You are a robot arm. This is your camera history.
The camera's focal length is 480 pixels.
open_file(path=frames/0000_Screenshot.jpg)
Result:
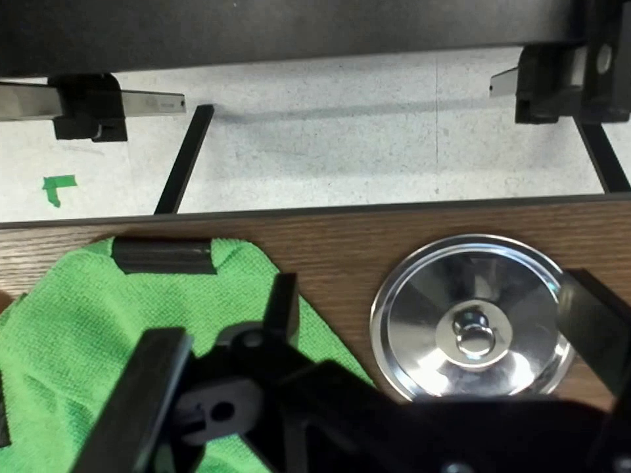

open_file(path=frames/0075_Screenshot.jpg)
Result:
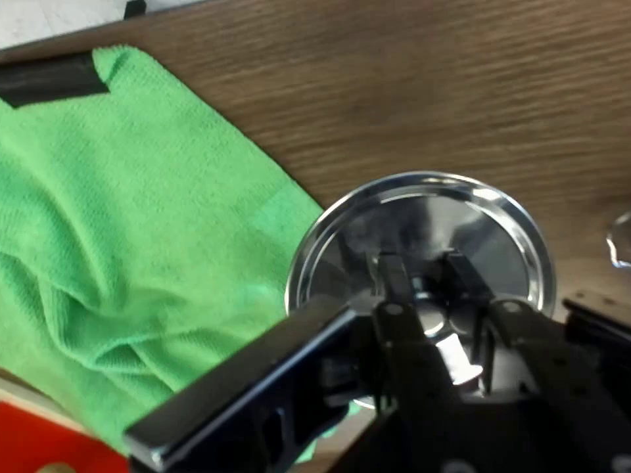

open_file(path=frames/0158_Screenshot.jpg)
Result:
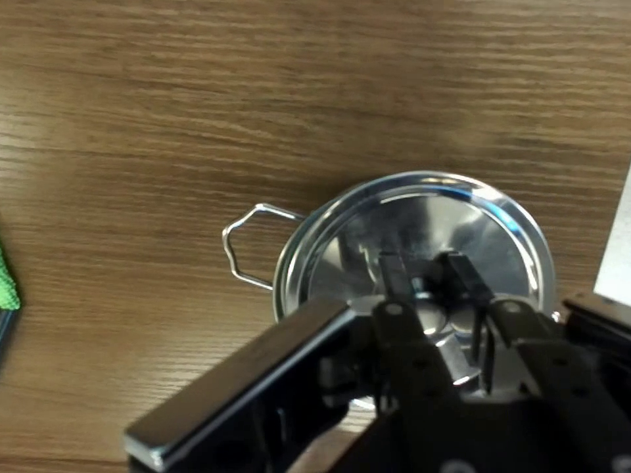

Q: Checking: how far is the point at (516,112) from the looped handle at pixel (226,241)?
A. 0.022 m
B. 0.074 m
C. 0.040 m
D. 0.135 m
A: D
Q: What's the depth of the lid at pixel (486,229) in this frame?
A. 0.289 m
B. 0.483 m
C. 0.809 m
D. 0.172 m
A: D
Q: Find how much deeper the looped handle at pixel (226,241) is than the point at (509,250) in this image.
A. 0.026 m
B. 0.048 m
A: B
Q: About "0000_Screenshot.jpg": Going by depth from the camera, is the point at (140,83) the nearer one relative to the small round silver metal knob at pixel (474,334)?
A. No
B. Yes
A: A
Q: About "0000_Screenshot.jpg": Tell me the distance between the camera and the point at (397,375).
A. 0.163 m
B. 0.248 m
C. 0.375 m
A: B
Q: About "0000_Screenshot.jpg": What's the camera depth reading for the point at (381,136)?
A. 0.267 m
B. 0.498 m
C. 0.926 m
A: C
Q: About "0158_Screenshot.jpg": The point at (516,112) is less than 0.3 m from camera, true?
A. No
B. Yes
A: B
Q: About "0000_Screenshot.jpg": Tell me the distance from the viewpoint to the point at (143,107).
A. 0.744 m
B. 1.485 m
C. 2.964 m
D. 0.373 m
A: D
